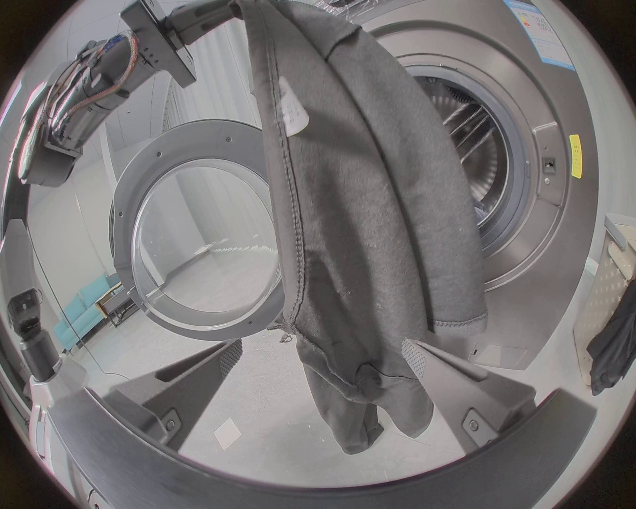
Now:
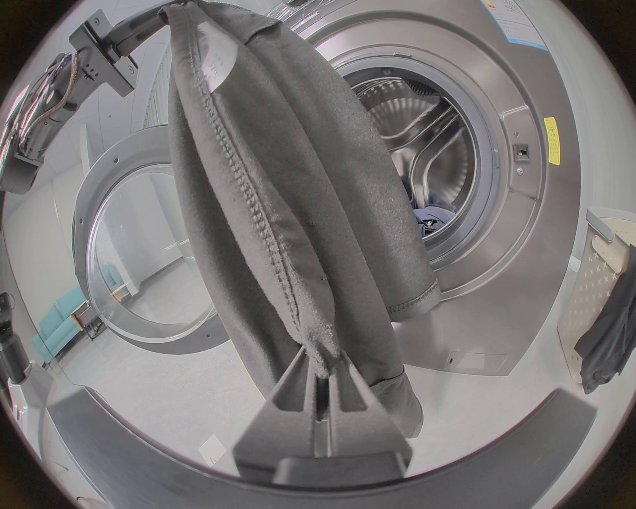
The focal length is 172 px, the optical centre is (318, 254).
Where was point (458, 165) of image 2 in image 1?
[486, 162]
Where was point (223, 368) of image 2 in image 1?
[252, 354]
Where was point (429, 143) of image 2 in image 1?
[461, 142]
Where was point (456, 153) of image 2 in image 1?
[485, 151]
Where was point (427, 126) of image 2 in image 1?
[459, 125]
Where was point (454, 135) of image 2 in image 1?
[485, 135]
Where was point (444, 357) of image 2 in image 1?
[469, 348]
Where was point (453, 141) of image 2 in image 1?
[483, 141]
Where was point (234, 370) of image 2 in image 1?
[263, 356]
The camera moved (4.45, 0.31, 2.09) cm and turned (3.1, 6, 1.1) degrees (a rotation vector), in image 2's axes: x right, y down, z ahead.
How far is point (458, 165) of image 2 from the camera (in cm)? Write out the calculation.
In image 1: (486, 162)
Lens distortion: too large to triangulate
Depth by eye ~ 34.5 cm
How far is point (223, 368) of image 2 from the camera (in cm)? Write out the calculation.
In image 1: (252, 354)
Lens distortion: too large to triangulate
Depth by eye ~ 50.2 cm
